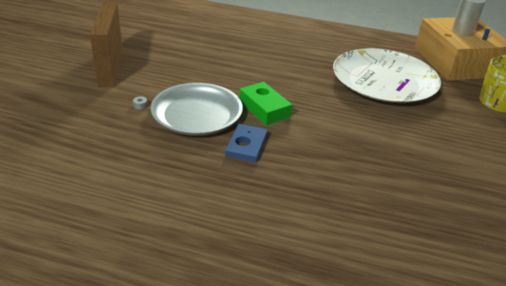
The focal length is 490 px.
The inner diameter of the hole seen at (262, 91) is 23 millimeters.
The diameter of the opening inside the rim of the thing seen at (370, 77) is 195 millimeters.
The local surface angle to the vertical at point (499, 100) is 5 degrees.
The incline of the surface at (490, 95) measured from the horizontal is 85 degrees.
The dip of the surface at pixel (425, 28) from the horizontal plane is 90 degrees.
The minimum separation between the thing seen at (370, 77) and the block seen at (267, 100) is 129 millimeters.
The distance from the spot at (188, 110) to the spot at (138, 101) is 83 millimeters.
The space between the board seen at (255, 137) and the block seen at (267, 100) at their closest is 26 millimeters.
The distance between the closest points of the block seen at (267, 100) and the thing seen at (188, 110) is 9 millimeters.
